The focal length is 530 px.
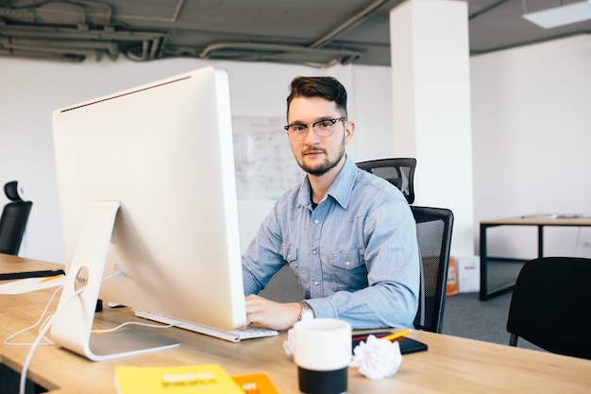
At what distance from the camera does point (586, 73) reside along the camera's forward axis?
5.77m

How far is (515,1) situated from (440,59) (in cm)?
90

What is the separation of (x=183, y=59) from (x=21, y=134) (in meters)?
1.97

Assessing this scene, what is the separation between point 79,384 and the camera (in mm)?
886

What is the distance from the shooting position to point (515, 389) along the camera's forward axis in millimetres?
826

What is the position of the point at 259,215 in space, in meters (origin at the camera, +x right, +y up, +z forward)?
(-0.45, -0.23, 6.50)

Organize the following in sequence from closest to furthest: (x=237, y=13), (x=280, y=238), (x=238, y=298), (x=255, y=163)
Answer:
(x=238, y=298), (x=280, y=238), (x=237, y=13), (x=255, y=163)

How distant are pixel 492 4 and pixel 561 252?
2.90 meters

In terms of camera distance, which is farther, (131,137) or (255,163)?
(255,163)

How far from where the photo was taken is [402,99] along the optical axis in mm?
4758

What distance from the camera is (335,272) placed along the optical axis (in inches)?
57.2

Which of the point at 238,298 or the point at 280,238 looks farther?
the point at 280,238

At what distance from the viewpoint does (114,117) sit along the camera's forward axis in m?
1.04

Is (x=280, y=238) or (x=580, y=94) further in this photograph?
(x=580, y=94)

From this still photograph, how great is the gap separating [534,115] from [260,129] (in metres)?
3.23

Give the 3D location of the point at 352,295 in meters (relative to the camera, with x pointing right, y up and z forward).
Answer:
(0.13, -0.22, 1.20)

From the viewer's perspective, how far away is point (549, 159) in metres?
6.01

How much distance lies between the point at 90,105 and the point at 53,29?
14.6 feet

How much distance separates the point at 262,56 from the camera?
6.25 meters

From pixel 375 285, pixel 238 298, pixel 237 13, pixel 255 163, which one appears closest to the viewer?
pixel 238 298

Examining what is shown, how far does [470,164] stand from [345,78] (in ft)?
7.96

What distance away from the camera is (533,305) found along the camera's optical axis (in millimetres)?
1401

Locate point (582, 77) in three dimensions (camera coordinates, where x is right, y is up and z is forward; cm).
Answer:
(316, 131, 579)
